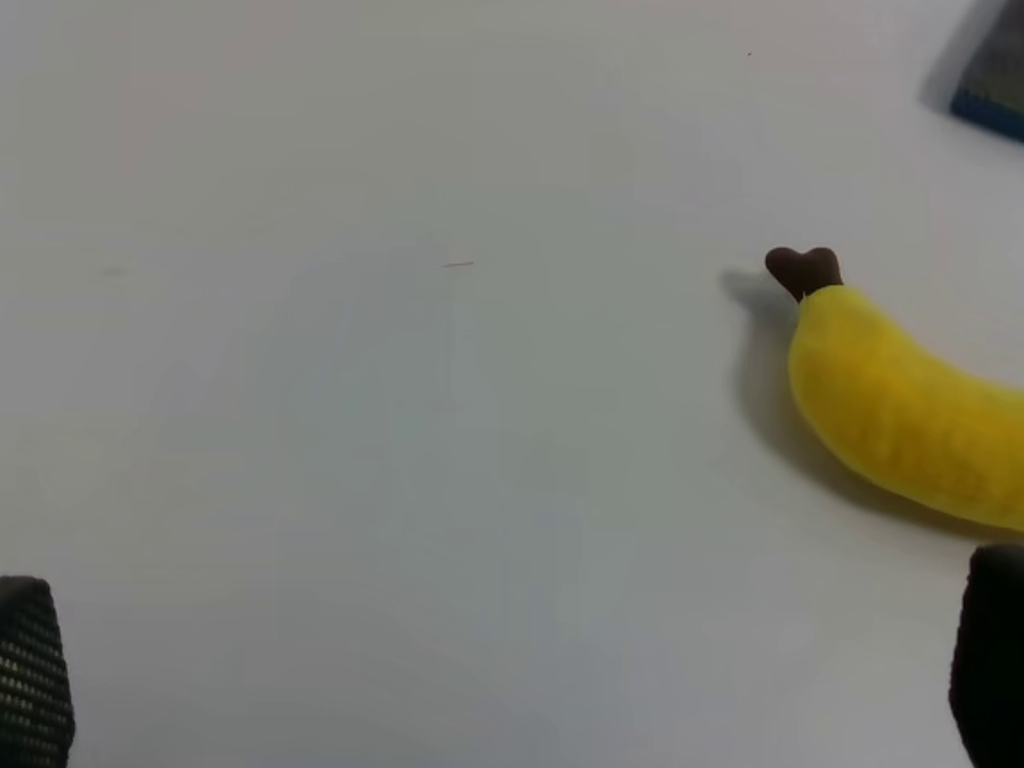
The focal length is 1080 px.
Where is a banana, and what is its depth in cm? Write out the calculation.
Pixel: (950, 439)
Edge pixels: (853, 470), (931, 355)
Size in the image = √((931 − 853)² + (470 − 355)²) = 139 px
Physical size ≈ 4.9 cm
Depth = focal length × physical size ÷ size in the image = 1080 × 4.9 ÷ 139 = 38.1 cm
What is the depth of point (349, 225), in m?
0.475
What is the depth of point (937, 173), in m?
0.496
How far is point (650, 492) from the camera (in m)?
0.405
